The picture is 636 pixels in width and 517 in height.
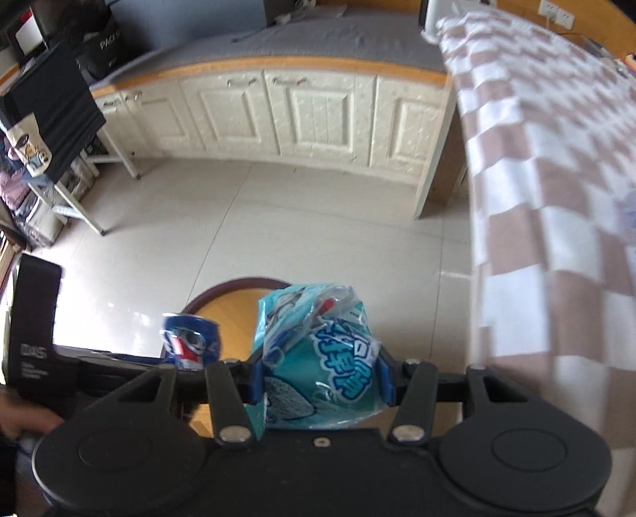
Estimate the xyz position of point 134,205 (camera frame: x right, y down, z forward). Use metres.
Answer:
(-0.856, -0.321, 1.114)

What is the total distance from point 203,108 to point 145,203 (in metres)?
0.50

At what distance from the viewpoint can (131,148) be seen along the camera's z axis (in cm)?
116.7

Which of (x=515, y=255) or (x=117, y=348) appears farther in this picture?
(x=117, y=348)

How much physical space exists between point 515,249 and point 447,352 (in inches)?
30.18

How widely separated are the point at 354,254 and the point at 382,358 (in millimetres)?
843

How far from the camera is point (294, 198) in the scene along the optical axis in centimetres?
105.6

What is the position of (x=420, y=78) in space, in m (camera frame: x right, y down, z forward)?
(0.255, -0.521, 0.627)

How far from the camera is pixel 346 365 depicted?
0.11 m

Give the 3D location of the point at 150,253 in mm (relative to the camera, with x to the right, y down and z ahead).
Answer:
(-670, -87, 1000)

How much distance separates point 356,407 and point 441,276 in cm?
87.1

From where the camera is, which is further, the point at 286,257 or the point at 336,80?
the point at 286,257

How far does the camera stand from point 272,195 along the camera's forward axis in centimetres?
106.8

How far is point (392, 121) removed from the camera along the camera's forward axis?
0.81 metres

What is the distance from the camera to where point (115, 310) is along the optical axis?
908 millimetres

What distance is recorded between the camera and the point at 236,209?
3.459 feet

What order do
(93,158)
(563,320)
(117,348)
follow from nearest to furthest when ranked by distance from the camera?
(563,320)
(117,348)
(93,158)

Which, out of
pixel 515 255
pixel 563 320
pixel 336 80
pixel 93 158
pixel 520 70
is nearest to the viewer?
pixel 563 320

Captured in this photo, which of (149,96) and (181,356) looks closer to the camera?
(181,356)

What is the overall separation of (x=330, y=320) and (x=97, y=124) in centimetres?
131.3

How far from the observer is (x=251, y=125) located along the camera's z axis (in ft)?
3.14

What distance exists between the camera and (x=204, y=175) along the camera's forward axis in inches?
45.06

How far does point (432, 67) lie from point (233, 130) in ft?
2.46
